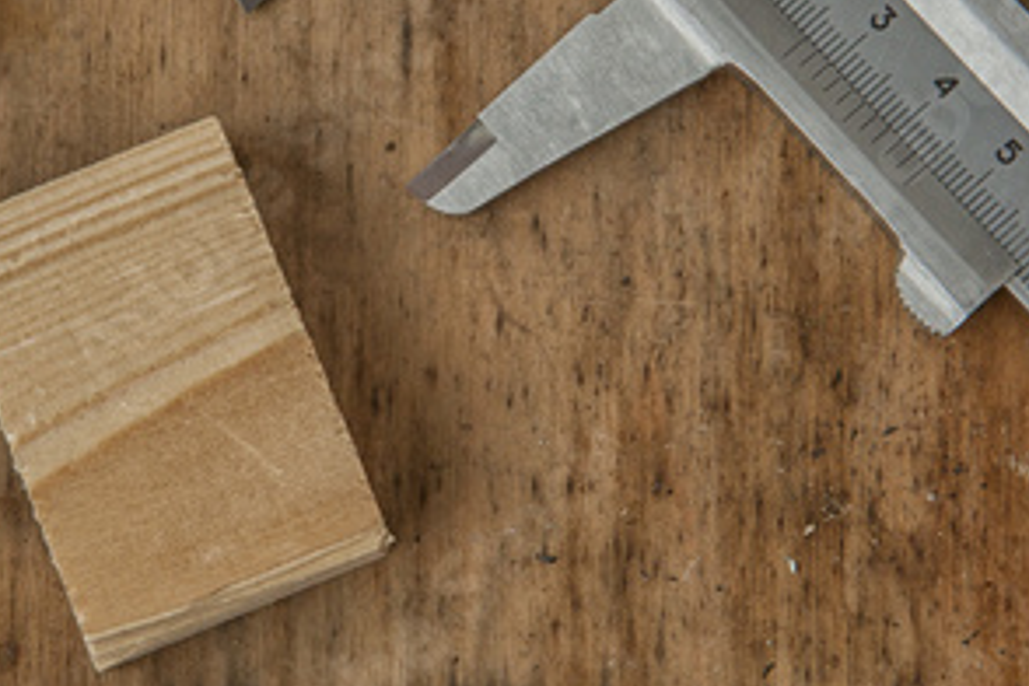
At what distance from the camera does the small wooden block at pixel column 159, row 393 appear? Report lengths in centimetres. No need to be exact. From where the picture was taken, the small wooden block at pixel column 159, row 393 is about 26 cm away.
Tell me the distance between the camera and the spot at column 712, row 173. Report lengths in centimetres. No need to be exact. The spot at column 712, row 173 lies at roughly 27 cm from the camera.
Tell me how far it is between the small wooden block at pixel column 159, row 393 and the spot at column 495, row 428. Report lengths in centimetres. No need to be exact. From the small wooden block at pixel column 159, row 393 to the spot at column 495, row 428 it is 4 cm.
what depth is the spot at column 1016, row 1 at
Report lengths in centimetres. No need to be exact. From the lens, the spot at column 1016, row 1 is about 25 cm away.
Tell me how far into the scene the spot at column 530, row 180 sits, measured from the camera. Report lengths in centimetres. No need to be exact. The camera sees the spot at column 530, row 180 at a depth of 27 cm.
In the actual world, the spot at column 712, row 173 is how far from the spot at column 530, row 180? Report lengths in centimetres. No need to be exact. The straight-line distance between the spot at column 712, row 173 and the spot at column 530, row 180 is 2 cm.
